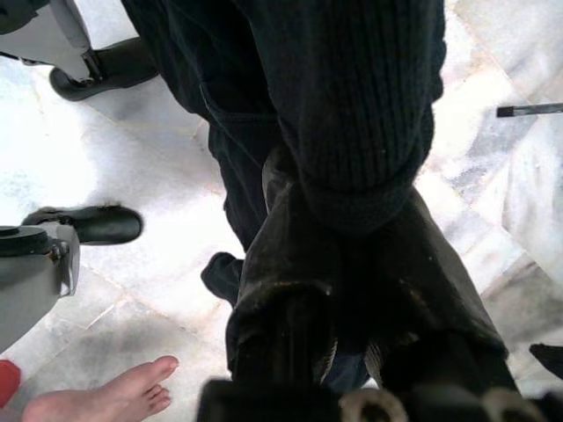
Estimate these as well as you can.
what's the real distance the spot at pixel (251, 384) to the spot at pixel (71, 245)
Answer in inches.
15.2 in

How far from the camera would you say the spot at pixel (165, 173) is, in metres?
0.633 m

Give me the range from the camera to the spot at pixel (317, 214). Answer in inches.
2.5 in

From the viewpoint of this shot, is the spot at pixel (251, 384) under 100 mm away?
yes

